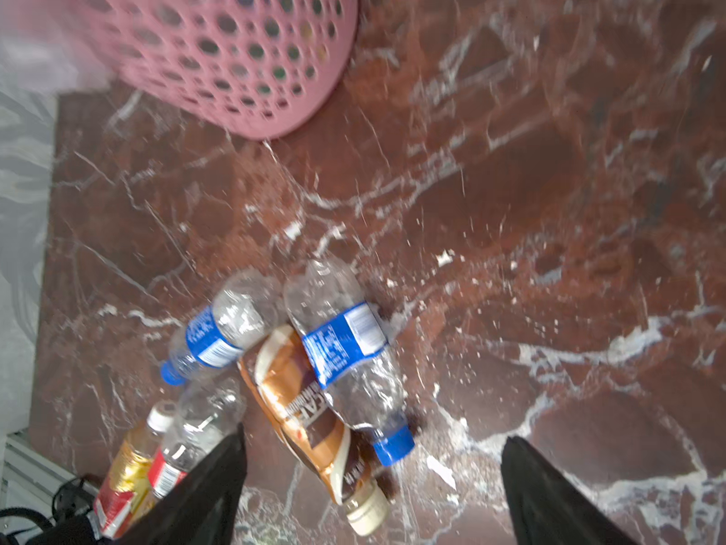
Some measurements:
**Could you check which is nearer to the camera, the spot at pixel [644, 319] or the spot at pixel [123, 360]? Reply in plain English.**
Looking at the spot at pixel [644, 319] and the spot at pixel [123, 360], the camera sits closer to the spot at pixel [644, 319].

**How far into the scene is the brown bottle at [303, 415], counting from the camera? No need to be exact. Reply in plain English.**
Measured from the camera, the brown bottle at [303, 415] is 9 inches away.

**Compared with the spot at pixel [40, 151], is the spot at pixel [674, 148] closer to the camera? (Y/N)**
Y

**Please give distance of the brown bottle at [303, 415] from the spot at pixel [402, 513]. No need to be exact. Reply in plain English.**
Taking depth into account, the brown bottle at [303, 415] and the spot at pixel [402, 513] are 5 inches apart.

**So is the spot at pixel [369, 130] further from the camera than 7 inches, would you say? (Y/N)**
Y

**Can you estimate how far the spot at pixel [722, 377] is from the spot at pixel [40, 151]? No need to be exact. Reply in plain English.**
Measured point to point, the spot at pixel [40, 151] and the spot at pixel [722, 377] are 38 inches apart.

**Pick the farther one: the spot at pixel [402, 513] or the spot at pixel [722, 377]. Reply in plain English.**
Comparing how far the spot at pixel [402, 513] and the spot at pixel [722, 377] are from the camera, the farther is the spot at pixel [402, 513].

